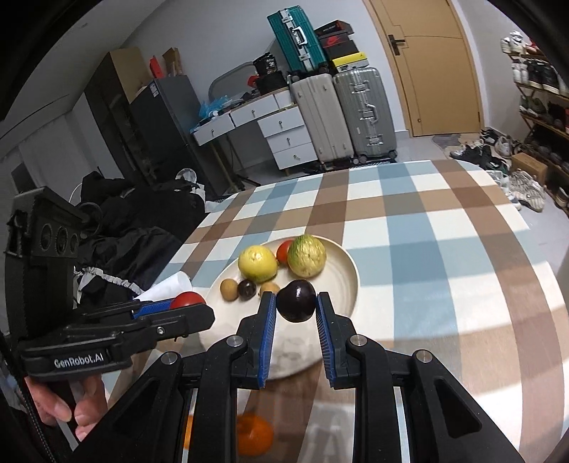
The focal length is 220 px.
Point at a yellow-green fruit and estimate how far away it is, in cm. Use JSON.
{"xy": [258, 264], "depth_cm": 26.2}
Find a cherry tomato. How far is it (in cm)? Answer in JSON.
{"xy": [281, 253], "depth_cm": 28.2}
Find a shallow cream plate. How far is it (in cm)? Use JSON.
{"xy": [297, 341], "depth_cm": 20.3}
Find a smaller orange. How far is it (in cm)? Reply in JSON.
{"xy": [253, 431], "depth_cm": 11.9}
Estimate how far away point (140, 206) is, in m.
0.649
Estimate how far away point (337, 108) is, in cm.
135.7
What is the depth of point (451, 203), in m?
0.267
